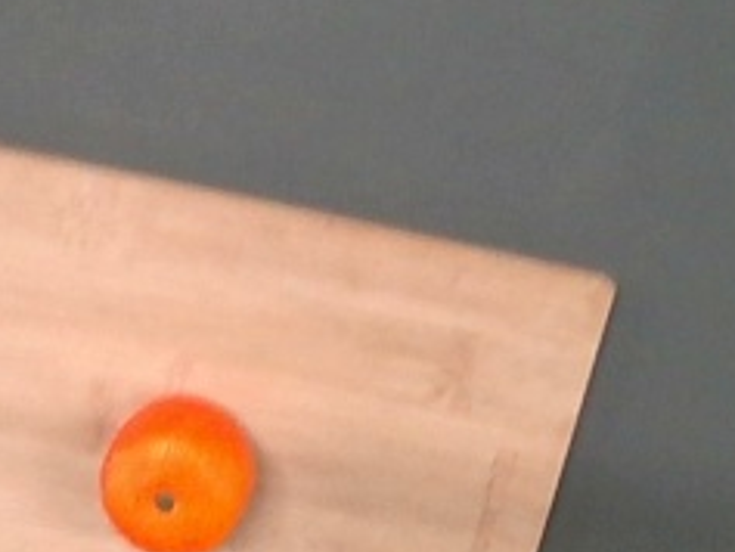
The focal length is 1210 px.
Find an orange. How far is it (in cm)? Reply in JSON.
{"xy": [178, 476], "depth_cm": 50.9}
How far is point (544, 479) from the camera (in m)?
0.556
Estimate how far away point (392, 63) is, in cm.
51.8
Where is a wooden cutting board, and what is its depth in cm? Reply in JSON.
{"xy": [404, 373], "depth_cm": 54.6}
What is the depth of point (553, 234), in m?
0.533
